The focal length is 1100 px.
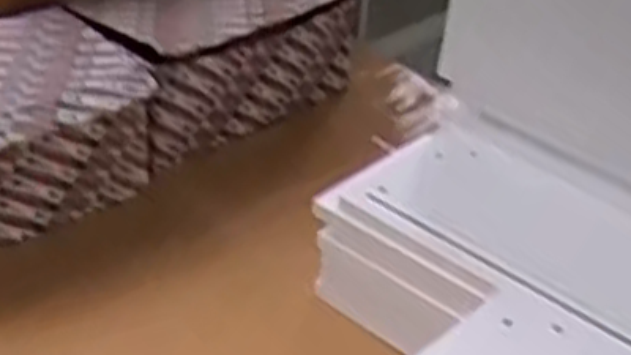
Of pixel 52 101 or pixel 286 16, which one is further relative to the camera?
pixel 286 16

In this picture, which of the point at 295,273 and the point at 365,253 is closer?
the point at 365,253

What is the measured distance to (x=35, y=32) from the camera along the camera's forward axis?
896mm

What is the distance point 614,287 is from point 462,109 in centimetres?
17.4

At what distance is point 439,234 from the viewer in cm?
72.9

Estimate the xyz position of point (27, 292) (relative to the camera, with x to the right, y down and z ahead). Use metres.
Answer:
(-0.228, 0.091, 0.865)

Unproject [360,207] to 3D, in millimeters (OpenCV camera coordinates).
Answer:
(31, 21, 758)

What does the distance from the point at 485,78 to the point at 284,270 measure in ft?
0.697

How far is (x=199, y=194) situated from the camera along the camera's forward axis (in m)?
0.941

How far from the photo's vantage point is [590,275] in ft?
2.616

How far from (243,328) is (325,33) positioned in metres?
0.321

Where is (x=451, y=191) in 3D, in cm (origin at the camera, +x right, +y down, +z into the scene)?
(10.2, 1.1, 82.7)

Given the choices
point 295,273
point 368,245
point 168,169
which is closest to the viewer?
point 368,245

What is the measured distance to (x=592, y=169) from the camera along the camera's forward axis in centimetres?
79.3

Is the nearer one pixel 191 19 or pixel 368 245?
pixel 368 245

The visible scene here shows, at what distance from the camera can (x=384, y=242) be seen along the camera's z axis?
747mm

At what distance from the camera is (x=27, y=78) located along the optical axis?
842mm

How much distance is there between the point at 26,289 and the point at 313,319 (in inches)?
9.25

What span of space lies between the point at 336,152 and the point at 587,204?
14.56 inches

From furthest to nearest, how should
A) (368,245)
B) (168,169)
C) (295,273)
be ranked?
1. (168,169)
2. (295,273)
3. (368,245)

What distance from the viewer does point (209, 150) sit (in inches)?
38.41

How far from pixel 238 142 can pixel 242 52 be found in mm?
97

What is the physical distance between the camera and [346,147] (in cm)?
112.3
